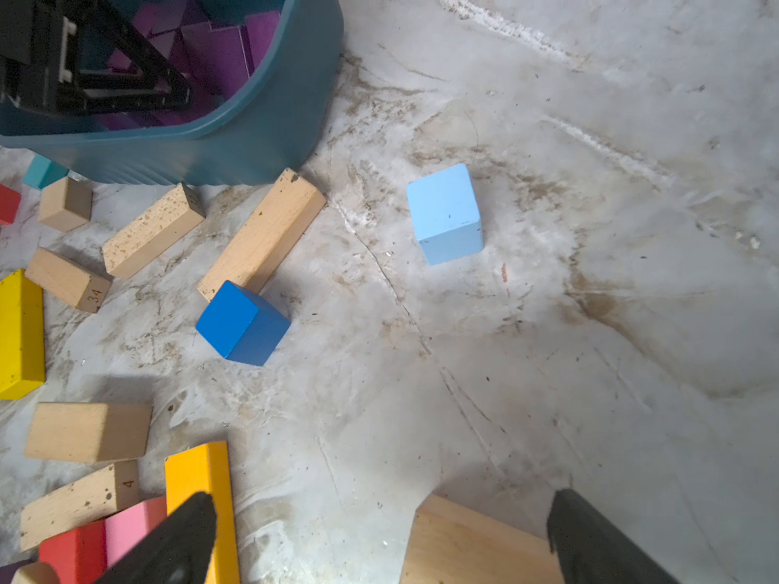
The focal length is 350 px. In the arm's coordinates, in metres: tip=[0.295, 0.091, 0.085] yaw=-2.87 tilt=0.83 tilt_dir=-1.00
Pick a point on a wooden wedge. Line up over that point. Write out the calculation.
Wooden wedge: at (475, 551)
Spot straight below the gripper: (434, 480)
Error right in the image ≈ 0.019 m
Error up in the image ≈ -0.018 m
Image right, in the arm's axes = (cos(yaw), sin(yaw)) = (cos(-2.87), sin(-2.87)) = (-0.963, -0.268)
Image up, in the arm's axes = (-sin(yaw), cos(yaw)) = (0.268, -0.963)
Move = error right × image right + error up × image up = 0.019 × (-0.963, -0.268) + (-0.018) × (0.268, -0.963) = (-0.023, 0.012) m
Target = tip + move = (0.295, 0.091) + (-0.023, 0.012) = (0.272, 0.103) m
Length of the move = √((-0.023)² + 0.012²) = 0.026 m
Lined up to begin with (within 0.02 m)? 0.026 ≥ 0.02, so no
